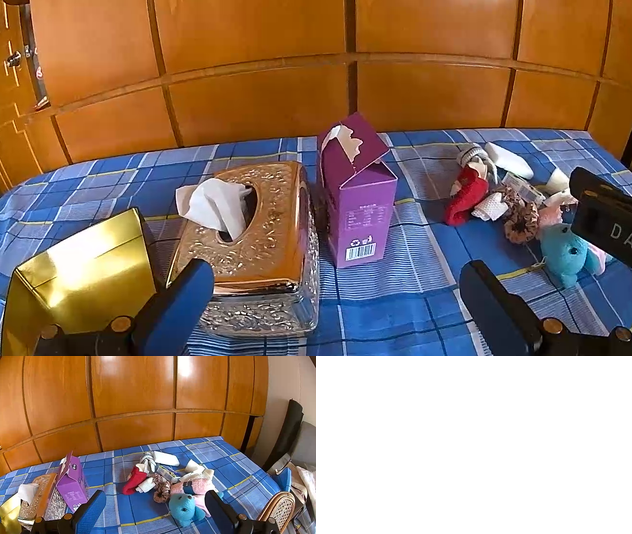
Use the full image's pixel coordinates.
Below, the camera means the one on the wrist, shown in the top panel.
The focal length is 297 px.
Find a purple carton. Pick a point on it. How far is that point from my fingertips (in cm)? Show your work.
Where the fingertips would meet: at (335, 250), depth ≈ 13.1 cm
Purple carton: at (360, 209), depth ≈ 28.5 cm
Ahead = object depth - fingertip depth = 28.5 - 13.1 = 15.4 cm
Right of the fingertips ≈ 2.4 cm
Down from the fingertips ≈ 0.0 cm
Total distance = sqrt(ahead^2 + right^2 + down^2) = sqrt(15.4^2 + 2.4^2 + 0.0^2) = 15.6 cm
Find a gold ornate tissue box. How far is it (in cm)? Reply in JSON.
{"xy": [255, 242], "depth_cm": 22.7}
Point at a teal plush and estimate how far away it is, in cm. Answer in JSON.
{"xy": [567, 254], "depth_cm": 27.0}
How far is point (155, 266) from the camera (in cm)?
28.5
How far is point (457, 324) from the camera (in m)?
0.258
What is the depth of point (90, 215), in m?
0.401
